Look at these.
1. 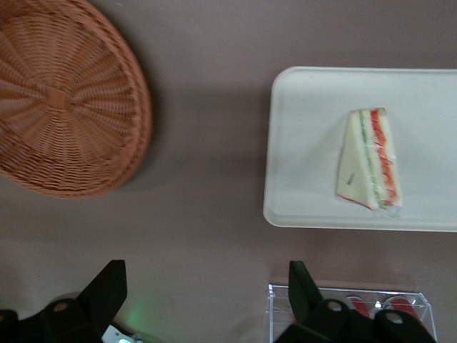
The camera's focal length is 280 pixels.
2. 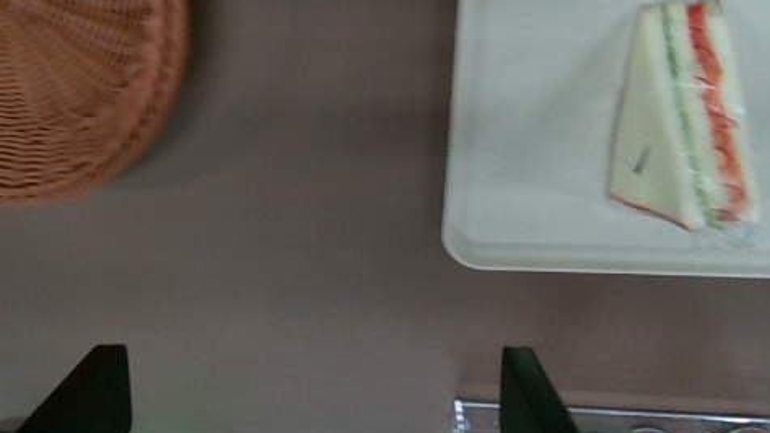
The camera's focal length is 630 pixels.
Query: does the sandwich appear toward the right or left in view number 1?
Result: right
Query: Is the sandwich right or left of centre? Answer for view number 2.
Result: right
